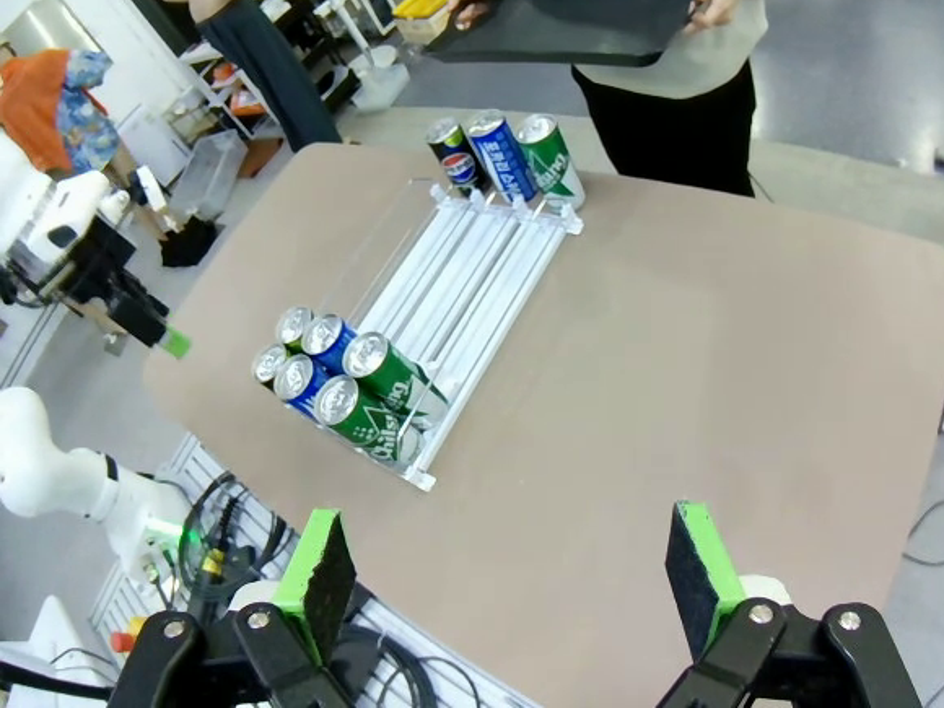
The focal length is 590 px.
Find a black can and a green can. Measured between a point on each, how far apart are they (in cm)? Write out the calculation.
Black can: at (446, 137), depth ≈ 76.0 cm
Green can: at (541, 139), depth ≈ 66.3 cm
Gap in the image plane ≈ 12.8 cm
Depth gap = 76.0 − 66.3 = 9.7 cm
Straight-line distance = √(gap in the image plane² + depth gap²) = √(12.8² + 9.7²) = 16.1 cm
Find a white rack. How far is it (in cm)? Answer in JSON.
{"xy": [446, 308], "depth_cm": 74.5}
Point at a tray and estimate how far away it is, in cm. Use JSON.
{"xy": [616, 15], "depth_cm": 67.0}
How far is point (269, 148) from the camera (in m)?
3.052
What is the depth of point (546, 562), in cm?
53.7
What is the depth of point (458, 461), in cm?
63.0
